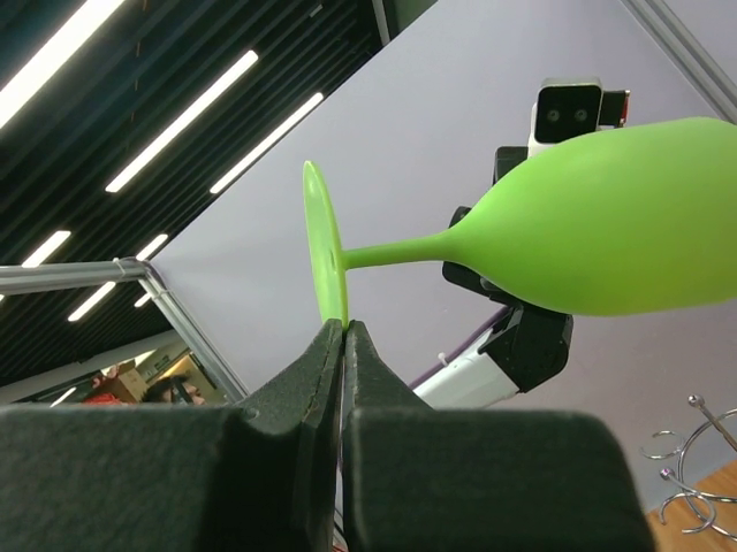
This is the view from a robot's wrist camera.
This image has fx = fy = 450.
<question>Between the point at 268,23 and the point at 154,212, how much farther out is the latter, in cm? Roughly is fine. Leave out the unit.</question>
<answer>83</answer>
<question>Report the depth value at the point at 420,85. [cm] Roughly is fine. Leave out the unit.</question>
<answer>83</answer>
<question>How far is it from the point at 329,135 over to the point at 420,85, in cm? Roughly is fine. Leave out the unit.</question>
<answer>19</answer>
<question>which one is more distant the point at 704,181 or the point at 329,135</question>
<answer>point at 329,135</answer>
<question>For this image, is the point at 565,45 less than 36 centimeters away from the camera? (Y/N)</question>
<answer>N</answer>
